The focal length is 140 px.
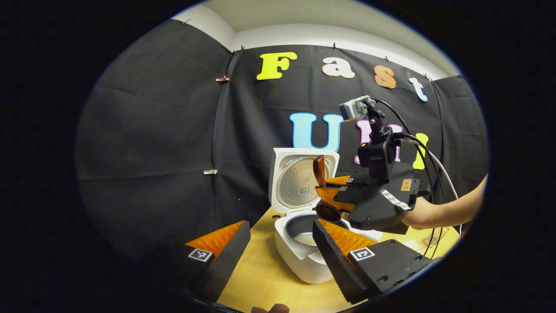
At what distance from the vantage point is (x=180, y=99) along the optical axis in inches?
21.91

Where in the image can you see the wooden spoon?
(319, 170)

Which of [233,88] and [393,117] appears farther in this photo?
[233,88]

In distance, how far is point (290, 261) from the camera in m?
0.29

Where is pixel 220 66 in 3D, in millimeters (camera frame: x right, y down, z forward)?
(-437, -790, 765)

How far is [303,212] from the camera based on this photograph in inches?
18.65

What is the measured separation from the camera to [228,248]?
0.271ft

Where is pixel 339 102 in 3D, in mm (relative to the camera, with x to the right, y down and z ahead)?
(381, -394, 747)

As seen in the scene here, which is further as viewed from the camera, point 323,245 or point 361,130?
point 361,130

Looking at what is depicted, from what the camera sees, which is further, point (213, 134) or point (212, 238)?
point (213, 134)

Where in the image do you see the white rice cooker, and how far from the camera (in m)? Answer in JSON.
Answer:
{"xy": [299, 254], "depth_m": 0.269}

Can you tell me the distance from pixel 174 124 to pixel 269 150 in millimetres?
586

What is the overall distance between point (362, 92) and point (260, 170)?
0.91 meters

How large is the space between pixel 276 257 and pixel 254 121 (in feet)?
2.72

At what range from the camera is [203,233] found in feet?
2.38

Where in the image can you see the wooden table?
(260, 278)

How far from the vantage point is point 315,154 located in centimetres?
41.3

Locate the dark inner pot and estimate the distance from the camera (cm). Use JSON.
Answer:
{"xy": [306, 228], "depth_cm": 44.9}

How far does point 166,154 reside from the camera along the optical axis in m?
0.53

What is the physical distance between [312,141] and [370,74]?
76.3 centimetres

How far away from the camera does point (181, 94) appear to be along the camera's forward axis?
1.821 ft
